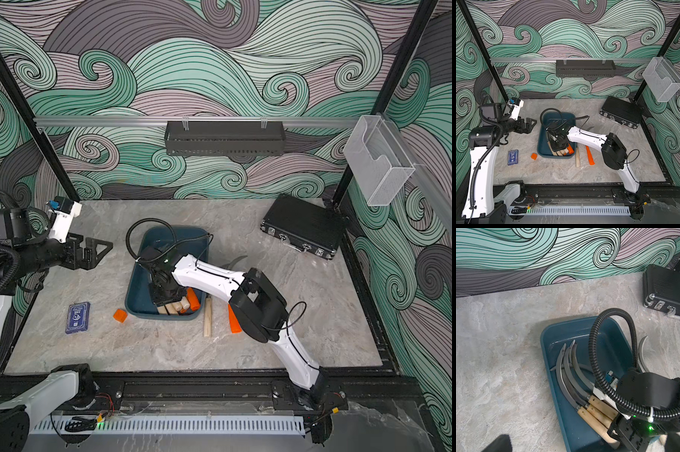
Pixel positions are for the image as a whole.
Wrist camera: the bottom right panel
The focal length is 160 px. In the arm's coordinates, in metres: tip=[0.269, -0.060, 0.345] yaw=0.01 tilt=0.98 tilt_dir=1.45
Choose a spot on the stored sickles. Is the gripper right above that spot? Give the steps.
Stored sickles: pixel (592, 413)
Spot straight below the gripper: (564, 439)
Offset right in the image ≈ 0.072 m
Offset up in the image ≈ 0.056 m
Image right, in the arm's axes = (cos(yaw), sin(yaw)) = (cos(0.01), sin(0.01)) = (1.000, 0.010)
Image up, in the arm's axes = (-sin(yaw), cos(yaw)) = (-0.010, 1.000)
Move = offset right · image right + offset up · image up = 0.072 · (1.000, 0.010) + 0.056 · (-0.010, 1.000) = (0.071, 0.057) m
Goal = tip + move = (0.269, -0.060) + (0.071, 0.057) = (0.340, -0.003) m
Length of the move = √(0.071² + 0.057²) = 0.091 m
Lined up (within 0.02 m)? 0.091 ≥ 0.02, so no
